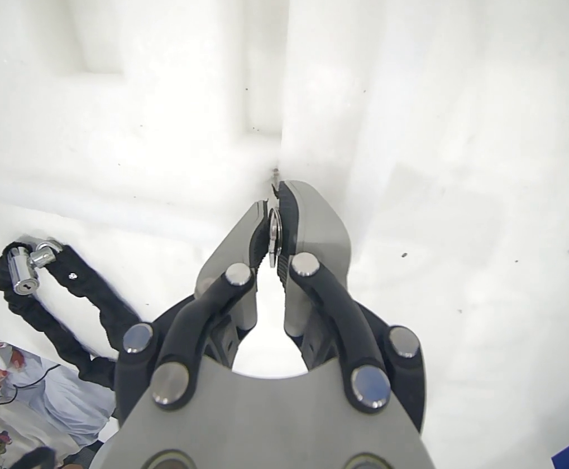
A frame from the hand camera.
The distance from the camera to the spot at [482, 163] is 12.9 cm.
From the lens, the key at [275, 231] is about 11.7 cm away.
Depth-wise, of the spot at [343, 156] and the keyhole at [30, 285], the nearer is the spot at [343, 156].
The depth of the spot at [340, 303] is 7.6 cm.
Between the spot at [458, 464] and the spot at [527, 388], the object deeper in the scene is the spot at [458, 464].
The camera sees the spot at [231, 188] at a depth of 16.6 cm.
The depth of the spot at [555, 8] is 8.6 cm.
